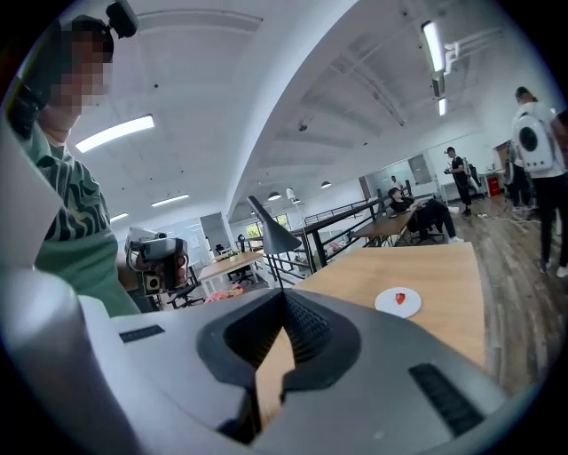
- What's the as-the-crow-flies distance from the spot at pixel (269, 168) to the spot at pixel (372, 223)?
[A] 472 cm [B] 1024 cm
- [A] 472 cm
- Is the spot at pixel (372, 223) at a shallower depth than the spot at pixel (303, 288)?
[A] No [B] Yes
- [A] No
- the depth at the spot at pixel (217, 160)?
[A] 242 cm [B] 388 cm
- [B] 388 cm
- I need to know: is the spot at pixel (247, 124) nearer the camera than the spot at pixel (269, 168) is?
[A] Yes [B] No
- [A] Yes
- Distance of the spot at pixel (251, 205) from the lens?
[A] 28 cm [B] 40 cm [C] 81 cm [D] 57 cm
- [D] 57 cm
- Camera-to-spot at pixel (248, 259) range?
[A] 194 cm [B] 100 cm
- [A] 194 cm
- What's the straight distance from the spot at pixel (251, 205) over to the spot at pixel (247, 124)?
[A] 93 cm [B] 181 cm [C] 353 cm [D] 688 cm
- [B] 181 cm
